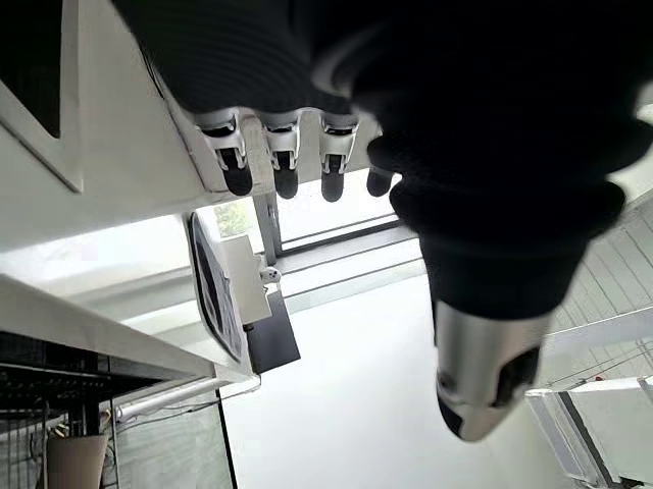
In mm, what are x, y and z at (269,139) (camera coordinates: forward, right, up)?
(151, -29, 59)

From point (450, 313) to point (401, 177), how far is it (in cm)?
3.1

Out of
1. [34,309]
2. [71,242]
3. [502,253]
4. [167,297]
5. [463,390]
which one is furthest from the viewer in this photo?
[167,297]

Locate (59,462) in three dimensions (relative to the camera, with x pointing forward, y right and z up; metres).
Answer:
(0.440, -0.380, -0.280)

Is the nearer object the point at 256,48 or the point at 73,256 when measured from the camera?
the point at 256,48

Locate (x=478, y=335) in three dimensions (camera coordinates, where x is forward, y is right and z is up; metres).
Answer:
(0.069, 0.032, -0.016)

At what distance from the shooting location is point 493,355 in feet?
0.231

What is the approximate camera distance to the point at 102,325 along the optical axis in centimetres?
19.1

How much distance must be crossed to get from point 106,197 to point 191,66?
0.218 metres

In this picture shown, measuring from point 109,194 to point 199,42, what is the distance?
0.231 meters

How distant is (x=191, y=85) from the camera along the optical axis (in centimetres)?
7.5

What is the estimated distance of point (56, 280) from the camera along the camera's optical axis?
6.06 inches

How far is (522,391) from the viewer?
7.7cm

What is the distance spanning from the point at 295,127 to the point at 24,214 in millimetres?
129

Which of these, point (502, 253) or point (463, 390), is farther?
point (463, 390)

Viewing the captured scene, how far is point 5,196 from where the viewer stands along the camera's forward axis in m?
0.133

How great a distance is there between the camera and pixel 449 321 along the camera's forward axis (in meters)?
0.070

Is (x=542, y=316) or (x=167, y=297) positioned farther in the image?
(x=167, y=297)

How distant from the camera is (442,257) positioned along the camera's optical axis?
0.200 feet

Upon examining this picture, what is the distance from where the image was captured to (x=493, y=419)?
80 millimetres

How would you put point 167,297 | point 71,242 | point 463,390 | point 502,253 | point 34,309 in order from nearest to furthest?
point 502,253, point 463,390, point 34,309, point 71,242, point 167,297

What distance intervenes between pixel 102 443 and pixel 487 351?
0.631 m

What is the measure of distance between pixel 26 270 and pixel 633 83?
0.646 feet
